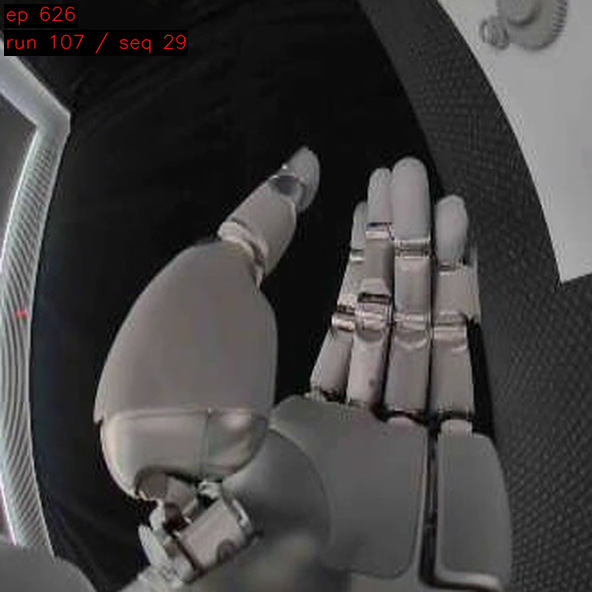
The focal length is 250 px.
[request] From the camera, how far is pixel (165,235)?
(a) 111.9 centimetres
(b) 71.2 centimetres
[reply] b
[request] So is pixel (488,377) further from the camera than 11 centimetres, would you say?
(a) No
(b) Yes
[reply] b
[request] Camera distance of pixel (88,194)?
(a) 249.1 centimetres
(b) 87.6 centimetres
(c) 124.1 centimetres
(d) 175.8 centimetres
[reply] b
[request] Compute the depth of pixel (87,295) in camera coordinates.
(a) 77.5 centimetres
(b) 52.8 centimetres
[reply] a
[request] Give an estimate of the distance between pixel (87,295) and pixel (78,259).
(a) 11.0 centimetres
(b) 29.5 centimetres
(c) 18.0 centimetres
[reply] c
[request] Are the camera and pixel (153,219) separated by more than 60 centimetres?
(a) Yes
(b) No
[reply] a
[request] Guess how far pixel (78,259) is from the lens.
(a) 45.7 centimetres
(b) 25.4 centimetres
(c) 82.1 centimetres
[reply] c
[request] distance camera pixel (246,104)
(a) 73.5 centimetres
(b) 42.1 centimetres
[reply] a
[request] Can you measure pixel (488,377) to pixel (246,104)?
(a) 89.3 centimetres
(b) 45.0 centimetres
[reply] a
